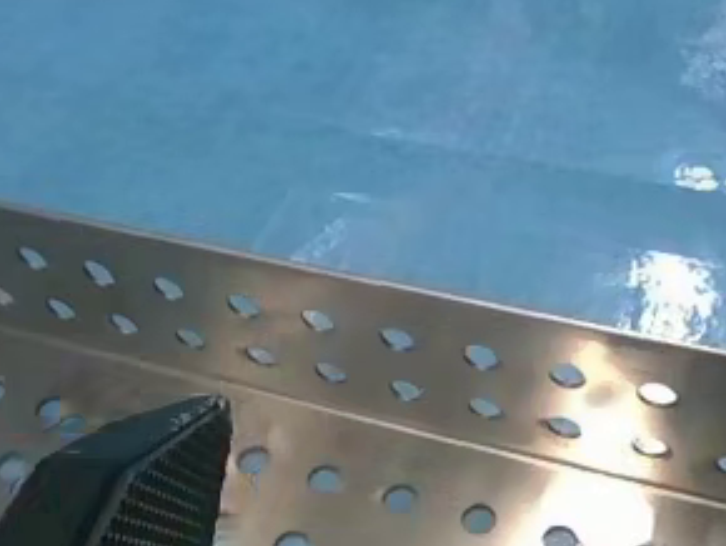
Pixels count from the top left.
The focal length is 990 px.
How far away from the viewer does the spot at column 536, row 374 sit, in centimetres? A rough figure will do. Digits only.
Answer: 18
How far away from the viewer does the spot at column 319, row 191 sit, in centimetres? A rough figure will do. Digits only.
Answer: 25
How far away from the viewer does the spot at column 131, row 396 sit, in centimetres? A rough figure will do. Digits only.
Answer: 21
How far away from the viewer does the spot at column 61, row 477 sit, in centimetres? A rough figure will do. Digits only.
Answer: 8
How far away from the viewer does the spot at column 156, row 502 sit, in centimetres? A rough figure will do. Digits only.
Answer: 8
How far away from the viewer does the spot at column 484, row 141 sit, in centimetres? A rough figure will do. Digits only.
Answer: 26
